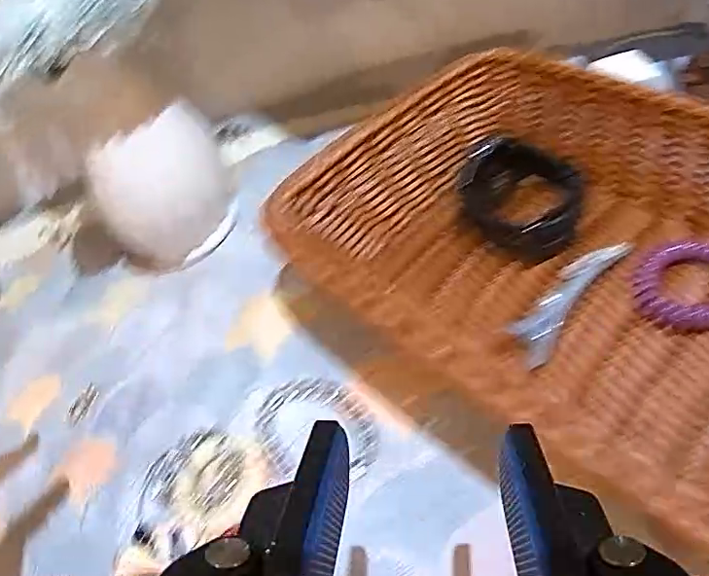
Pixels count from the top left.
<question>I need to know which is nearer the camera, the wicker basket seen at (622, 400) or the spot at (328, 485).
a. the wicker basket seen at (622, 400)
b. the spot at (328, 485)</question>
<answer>b.</answer>
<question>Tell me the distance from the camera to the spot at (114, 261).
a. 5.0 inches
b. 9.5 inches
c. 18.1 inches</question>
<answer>c.</answer>
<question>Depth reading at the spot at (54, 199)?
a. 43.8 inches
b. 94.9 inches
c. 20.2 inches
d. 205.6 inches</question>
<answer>c.</answer>
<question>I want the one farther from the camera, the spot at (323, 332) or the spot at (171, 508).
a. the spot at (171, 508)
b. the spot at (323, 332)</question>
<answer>b.</answer>
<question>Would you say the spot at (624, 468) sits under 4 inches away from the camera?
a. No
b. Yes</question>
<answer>a.</answer>
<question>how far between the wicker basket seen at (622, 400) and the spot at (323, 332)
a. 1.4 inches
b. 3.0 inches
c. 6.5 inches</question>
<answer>c.</answer>
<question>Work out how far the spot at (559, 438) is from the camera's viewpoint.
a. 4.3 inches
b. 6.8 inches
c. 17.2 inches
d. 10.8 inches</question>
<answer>b.</answer>
